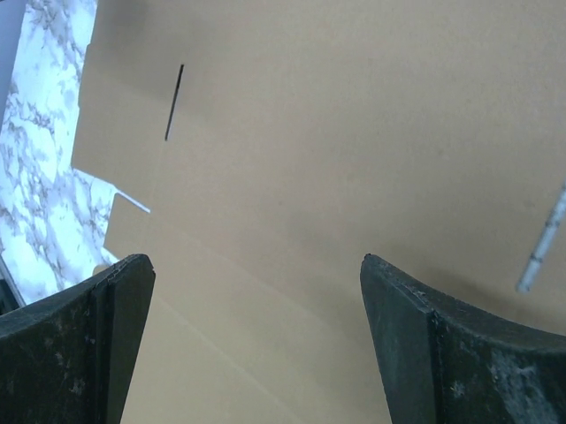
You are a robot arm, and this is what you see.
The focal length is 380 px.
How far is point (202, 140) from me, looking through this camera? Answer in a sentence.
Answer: It's 28.1 cm away.
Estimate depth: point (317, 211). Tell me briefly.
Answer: 22.1 cm.
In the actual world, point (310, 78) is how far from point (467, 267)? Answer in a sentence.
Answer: I get 13.3 cm.
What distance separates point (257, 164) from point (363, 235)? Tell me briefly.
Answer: Close to 8.5 cm.
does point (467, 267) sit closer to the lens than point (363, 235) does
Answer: yep
